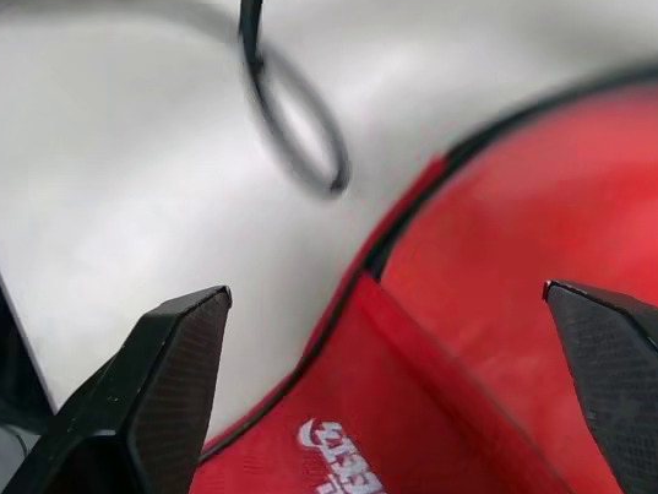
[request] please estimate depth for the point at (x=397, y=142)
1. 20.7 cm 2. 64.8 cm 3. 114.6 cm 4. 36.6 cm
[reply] 1
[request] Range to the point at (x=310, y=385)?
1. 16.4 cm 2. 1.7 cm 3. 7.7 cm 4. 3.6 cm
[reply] 1
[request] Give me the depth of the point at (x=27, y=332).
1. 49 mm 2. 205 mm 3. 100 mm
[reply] 2
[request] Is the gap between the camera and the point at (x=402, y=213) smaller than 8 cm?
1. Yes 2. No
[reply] 2
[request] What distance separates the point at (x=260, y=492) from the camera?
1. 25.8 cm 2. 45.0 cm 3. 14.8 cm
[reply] 3
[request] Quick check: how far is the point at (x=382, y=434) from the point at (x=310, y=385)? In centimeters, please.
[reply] 2.9 cm
